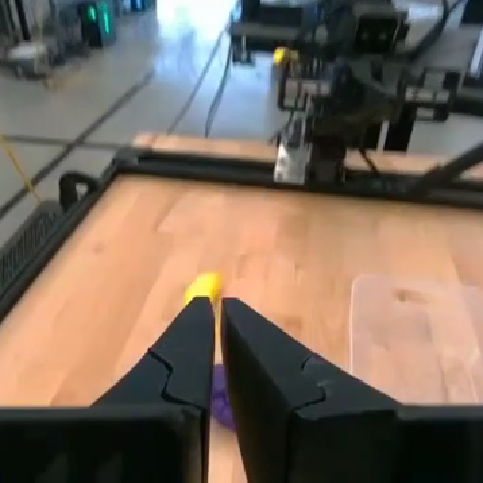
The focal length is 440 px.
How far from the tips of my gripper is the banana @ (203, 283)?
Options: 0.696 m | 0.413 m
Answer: 0.413 m
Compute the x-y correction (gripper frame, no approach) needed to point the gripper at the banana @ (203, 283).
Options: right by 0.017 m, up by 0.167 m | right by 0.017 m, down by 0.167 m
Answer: right by 0.017 m, down by 0.167 m
